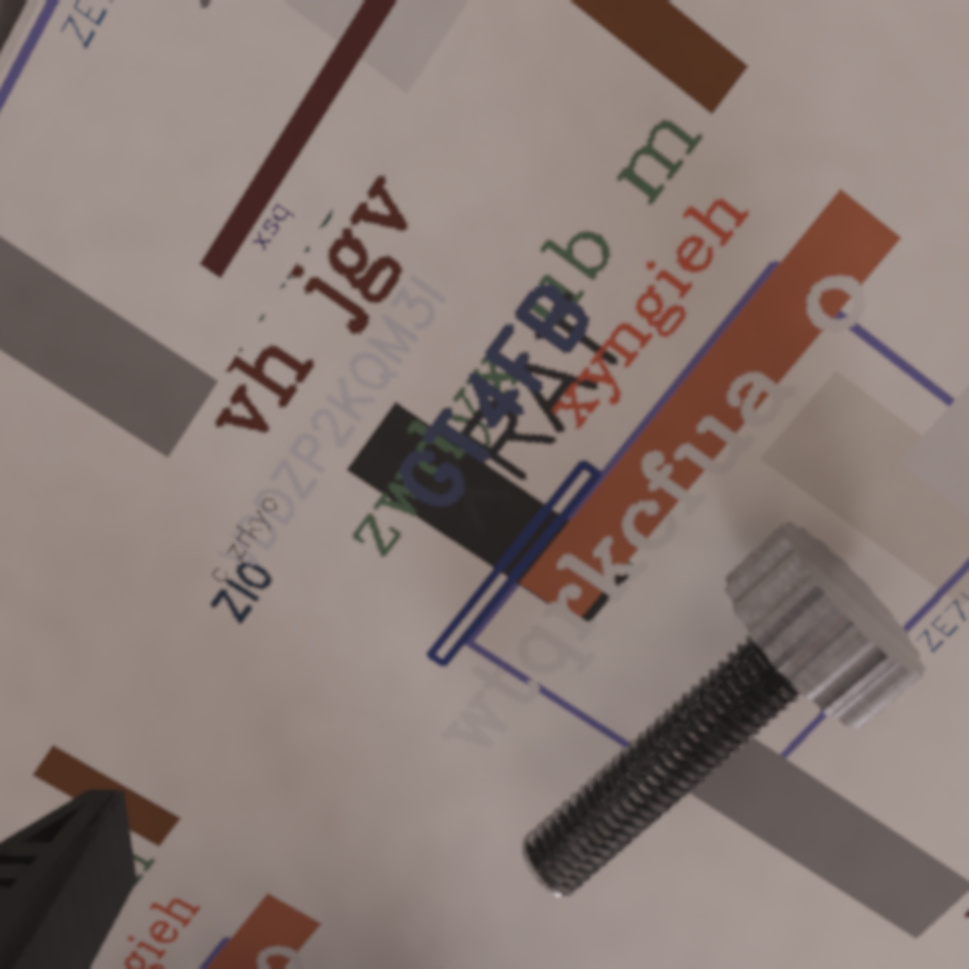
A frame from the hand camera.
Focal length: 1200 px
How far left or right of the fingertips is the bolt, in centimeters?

right: 2.9 cm

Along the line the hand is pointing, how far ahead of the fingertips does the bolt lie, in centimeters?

3.7 cm

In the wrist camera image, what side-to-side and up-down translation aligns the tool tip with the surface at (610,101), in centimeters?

right: 0.3 cm / up: 7.3 cm

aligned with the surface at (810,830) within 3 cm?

no

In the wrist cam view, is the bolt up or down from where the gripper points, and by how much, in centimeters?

up: 0.6 cm

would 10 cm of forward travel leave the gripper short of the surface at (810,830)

no

